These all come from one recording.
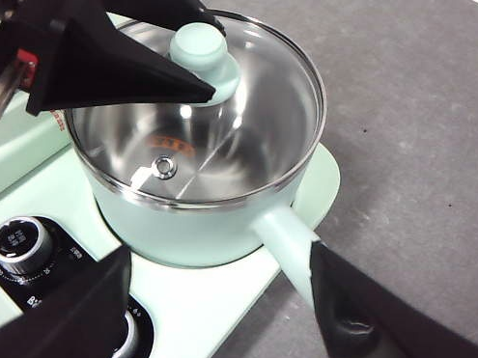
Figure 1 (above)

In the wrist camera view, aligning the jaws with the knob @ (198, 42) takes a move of 0.012 meters to the left and 0.043 meters up.
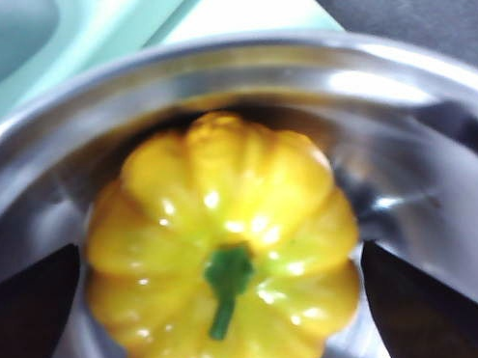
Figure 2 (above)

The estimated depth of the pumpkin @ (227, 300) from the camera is 0.101 meters.
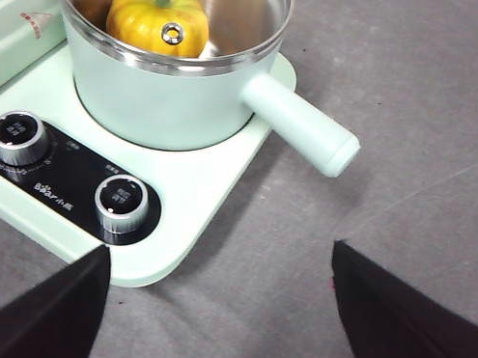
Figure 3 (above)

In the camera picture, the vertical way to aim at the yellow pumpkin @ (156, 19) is up.
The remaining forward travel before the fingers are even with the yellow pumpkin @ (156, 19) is 0.238 meters.
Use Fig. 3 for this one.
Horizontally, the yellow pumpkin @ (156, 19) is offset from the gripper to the left.
